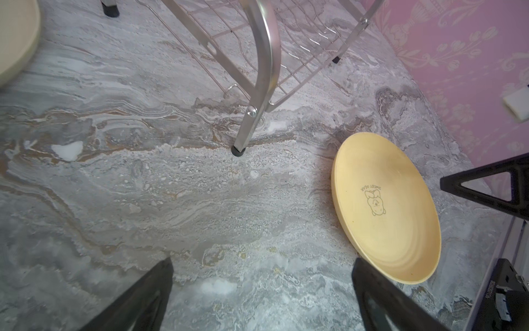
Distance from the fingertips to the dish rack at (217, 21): 35 centimeters.
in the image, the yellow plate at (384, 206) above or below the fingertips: Above.
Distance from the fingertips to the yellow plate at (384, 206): 28 centimeters.
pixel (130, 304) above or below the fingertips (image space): Below.
